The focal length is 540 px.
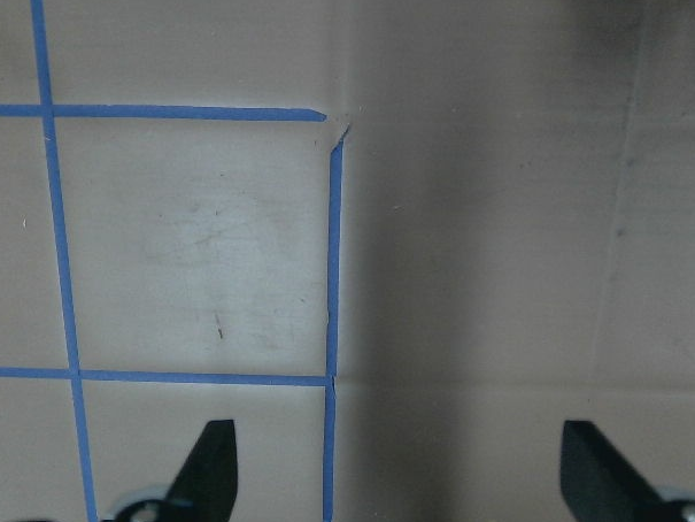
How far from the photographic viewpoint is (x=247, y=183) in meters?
0.448

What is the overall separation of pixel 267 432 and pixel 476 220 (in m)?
0.276

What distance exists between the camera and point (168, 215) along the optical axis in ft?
1.495

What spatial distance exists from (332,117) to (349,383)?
9.32 inches

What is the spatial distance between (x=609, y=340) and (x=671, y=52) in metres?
0.244

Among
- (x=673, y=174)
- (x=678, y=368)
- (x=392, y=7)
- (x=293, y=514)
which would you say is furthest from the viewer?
(x=293, y=514)

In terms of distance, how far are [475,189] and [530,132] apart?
0.062 meters

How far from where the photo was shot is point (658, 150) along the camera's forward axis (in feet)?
1.432

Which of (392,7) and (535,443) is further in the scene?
(535,443)

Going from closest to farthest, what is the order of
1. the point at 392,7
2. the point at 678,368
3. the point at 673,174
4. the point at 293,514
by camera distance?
1. the point at 392,7
2. the point at 673,174
3. the point at 678,368
4. the point at 293,514

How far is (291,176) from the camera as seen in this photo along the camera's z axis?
0.446 metres

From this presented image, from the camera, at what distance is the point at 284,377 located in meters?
0.493

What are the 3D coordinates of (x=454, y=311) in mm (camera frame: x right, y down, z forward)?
(94, 44, 475)

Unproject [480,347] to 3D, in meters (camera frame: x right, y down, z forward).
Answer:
(0.120, 0.078, 0.484)

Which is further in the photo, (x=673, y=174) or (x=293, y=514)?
(x=293, y=514)

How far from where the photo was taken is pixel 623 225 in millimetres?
453

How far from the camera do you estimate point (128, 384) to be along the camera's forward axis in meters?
0.497

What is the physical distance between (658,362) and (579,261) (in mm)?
126

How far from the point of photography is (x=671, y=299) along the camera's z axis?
470 millimetres

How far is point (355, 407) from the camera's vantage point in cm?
50.1

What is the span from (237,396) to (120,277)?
15.0 cm

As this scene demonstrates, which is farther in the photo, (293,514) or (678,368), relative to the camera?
(293,514)

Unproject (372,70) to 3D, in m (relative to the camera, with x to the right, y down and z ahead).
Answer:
(0.020, -0.150, 0.424)
